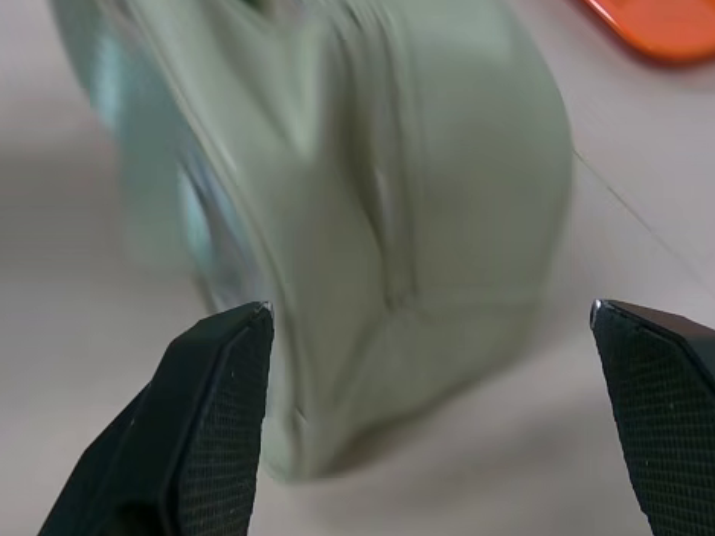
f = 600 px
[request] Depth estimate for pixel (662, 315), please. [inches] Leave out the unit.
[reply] 3.4
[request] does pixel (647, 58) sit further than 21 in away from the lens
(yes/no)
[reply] no
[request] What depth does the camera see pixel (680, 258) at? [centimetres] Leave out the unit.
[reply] 26.8
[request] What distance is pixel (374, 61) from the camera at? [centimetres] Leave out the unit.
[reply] 11.9
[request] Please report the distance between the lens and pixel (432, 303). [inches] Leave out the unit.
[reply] 6.7
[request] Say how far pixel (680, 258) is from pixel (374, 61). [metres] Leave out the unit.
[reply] 0.210
